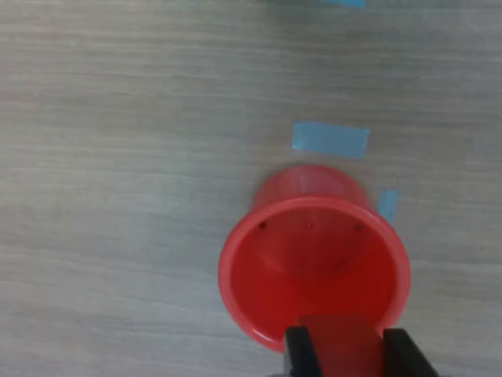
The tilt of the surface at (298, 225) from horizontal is 1°.
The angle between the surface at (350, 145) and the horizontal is 1°.
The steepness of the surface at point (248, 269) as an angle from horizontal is 86°.
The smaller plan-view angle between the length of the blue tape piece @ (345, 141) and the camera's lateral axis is 8°.
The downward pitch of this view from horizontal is 67°.
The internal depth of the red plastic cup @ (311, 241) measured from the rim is 0.067 metres.
